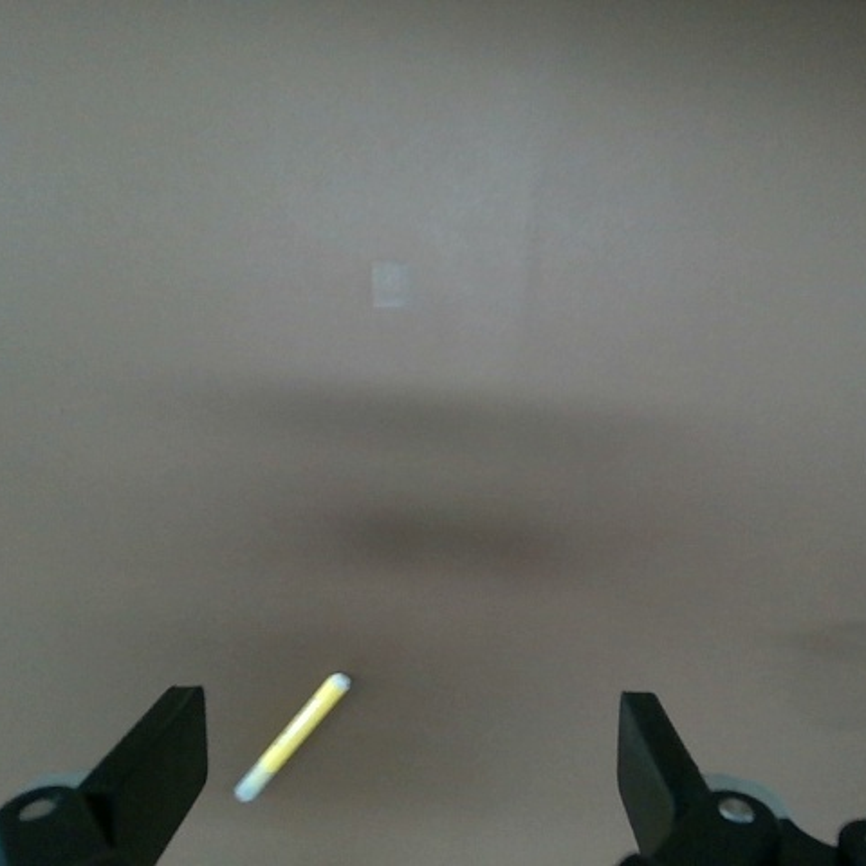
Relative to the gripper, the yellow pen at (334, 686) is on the left.
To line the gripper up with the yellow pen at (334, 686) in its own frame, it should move 0.085 meters left and 0.156 meters down.
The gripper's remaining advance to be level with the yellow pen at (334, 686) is 0.354 meters.
